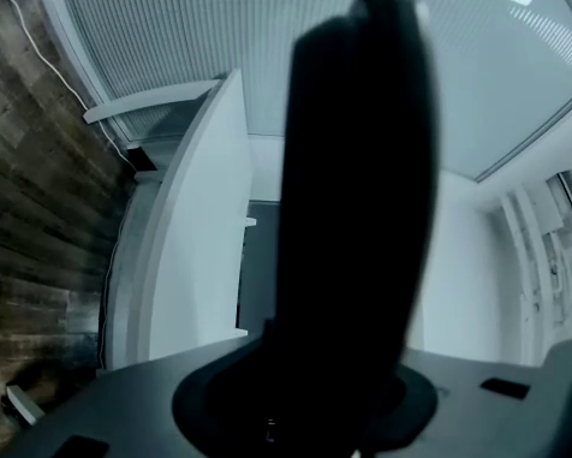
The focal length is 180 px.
From the camera's point of view, which is nearer: the surface at (251,275) or the surface at (156,327)?
=> the surface at (156,327)
Between the surface at (236,310) and the surface at (251,275), how far is it? Roughly is fine.
=> around 17 cm
Between the surface at (236,310) and the surface at (261,87), what's closest to the camera?
=> the surface at (261,87)
In three-dimensional space, how far apart are the surface at (156,327) and the surface at (261,87)? Roughly is fine.
=> around 83 cm
From the camera, how far is the surface at (168,192)? Roughly is fine.
=> around 31 cm
In terms of distance to the camera, which is greater: the surface at (246,85) or the surface at (191,180)?
=> the surface at (246,85)
Between the surface at (246,85) and the surface at (191,180), what's the distance? Roughly is fine.
=> around 55 cm
